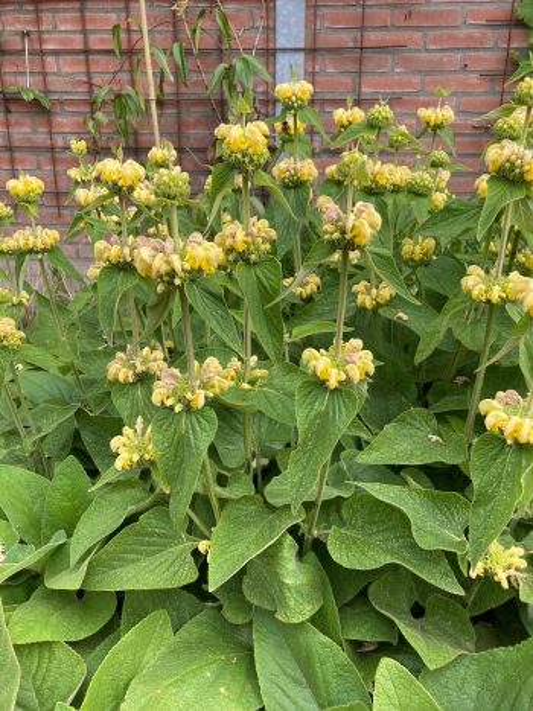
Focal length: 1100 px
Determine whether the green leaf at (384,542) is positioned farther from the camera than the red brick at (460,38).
No
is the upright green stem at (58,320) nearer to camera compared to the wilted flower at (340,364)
No
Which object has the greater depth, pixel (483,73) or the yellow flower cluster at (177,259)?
Pixel (483,73)
